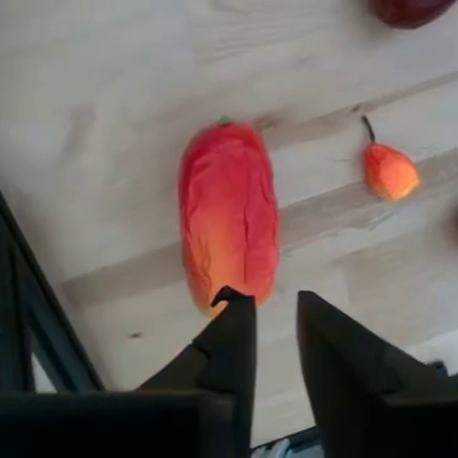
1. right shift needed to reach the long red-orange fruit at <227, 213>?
nope
